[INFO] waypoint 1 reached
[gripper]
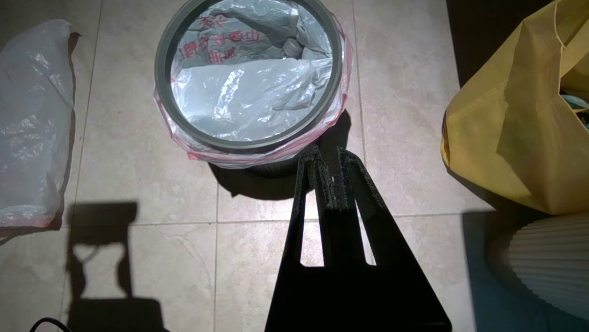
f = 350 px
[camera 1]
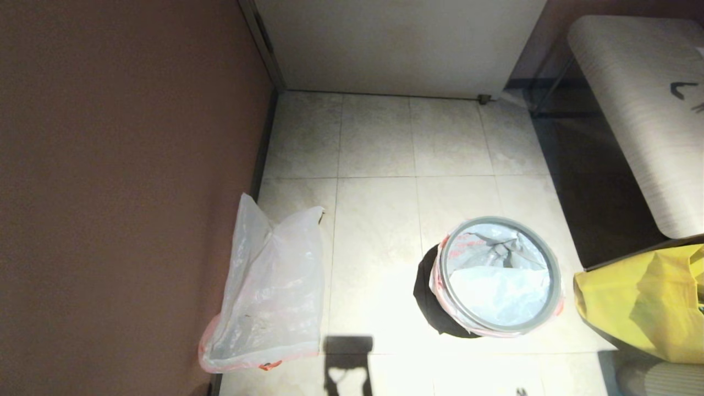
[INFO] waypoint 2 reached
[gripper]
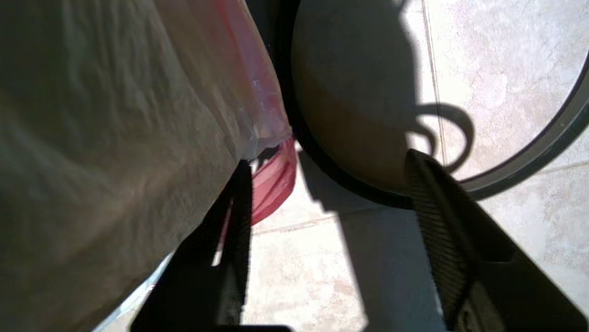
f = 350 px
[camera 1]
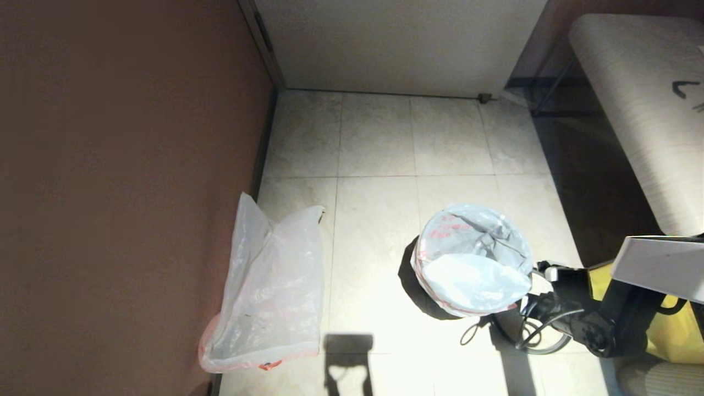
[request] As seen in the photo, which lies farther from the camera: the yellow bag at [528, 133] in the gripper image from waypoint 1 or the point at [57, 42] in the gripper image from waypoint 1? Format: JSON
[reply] {"estimate": "point at [57, 42] in the gripper image from waypoint 1"}
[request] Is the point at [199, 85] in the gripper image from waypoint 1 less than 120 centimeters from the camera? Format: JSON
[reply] {"estimate": true}
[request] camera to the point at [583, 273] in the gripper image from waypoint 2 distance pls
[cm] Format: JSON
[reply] {"estimate_cm": 33.9}
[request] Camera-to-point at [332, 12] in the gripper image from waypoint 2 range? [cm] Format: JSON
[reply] {"estimate_cm": 26.1}
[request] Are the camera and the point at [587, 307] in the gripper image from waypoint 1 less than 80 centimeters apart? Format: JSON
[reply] {"estimate": true}
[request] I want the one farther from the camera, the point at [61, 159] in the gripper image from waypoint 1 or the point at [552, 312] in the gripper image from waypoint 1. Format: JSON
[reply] {"estimate": "point at [61, 159] in the gripper image from waypoint 1"}
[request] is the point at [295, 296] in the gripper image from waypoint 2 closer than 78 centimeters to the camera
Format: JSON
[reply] {"estimate": true}
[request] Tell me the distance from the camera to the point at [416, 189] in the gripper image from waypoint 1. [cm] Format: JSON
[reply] {"estimate_cm": 67.8}
